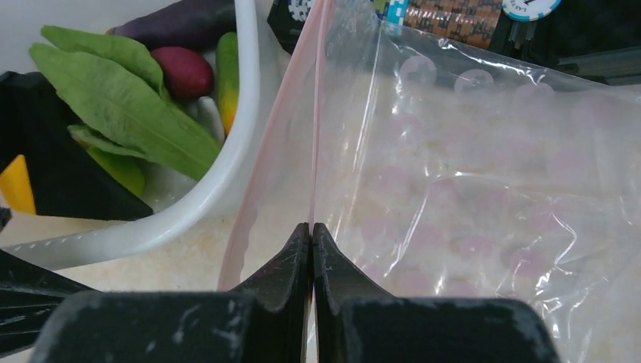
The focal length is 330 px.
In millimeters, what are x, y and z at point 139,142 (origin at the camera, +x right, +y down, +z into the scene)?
(-156, -36, 280)

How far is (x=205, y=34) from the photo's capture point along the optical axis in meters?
0.324

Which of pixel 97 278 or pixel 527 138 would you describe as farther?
pixel 97 278

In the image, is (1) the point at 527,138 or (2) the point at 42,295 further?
(1) the point at 527,138

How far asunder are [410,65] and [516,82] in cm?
9.5

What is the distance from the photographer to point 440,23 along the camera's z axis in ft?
0.821

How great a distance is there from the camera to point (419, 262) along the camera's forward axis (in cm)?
28.8

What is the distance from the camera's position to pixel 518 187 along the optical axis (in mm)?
280

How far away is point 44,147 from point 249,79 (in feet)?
0.475

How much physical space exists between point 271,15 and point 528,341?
0.324 meters

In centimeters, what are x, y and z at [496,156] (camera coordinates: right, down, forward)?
(15.5, -2.4, 28.7)

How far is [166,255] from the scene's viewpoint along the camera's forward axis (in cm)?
34.2

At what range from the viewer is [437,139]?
0.982ft

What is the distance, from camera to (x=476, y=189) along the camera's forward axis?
287 millimetres

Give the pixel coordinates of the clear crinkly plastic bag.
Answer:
(468, 189)

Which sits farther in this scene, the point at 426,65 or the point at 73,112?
the point at 73,112

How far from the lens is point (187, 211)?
17.8 centimetres

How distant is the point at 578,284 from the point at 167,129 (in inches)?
14.01
